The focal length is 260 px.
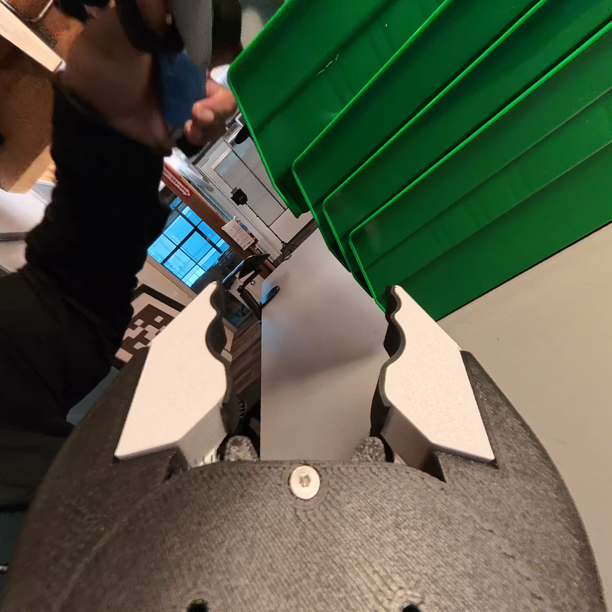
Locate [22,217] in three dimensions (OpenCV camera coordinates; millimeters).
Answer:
(-2720, -845, 2461)

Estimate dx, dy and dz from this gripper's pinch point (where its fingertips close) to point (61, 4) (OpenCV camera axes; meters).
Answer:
(-0.171, -0.198, 0.028)

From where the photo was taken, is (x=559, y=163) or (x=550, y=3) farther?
(x=559, y=163)

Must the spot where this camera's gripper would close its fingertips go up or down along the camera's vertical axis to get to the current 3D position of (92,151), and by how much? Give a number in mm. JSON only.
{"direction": "up", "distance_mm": 120}

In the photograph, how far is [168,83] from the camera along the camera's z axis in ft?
0.610

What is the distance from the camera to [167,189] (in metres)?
4.950

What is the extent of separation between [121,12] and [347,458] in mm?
310

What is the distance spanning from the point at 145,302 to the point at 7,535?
703mm

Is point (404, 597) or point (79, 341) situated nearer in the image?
point (404, 597)

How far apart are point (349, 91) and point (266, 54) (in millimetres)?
42

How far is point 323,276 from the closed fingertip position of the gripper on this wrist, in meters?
0.328

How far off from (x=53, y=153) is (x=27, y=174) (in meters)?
3.672

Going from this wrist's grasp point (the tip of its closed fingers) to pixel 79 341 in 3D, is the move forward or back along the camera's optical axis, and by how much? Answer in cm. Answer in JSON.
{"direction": "forward", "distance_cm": 16.4}

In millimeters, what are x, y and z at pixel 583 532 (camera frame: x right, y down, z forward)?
(53, 43, 49)

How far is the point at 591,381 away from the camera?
0.114 m

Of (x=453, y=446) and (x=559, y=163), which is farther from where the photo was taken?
(x=559, y=163)

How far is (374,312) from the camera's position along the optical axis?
0.900ft

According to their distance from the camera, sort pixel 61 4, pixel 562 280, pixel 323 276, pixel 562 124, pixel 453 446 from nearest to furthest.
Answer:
pixel 453 446
pixel 562 124
pixel 562 280
pixel 61 4
pixel 323 276

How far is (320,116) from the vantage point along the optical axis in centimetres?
13.2

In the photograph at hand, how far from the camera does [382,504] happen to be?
0.048m

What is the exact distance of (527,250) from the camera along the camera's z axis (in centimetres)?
16.7

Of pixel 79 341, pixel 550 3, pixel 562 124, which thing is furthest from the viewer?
pixel 79 341

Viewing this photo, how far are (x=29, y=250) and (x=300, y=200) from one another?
0.349 metres

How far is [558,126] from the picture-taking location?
0.429 feet

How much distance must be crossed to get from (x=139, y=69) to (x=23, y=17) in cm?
363.2

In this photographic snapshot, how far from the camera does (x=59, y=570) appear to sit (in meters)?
0.042

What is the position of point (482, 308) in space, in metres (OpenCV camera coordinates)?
(0.124, 0.002, 0.181)
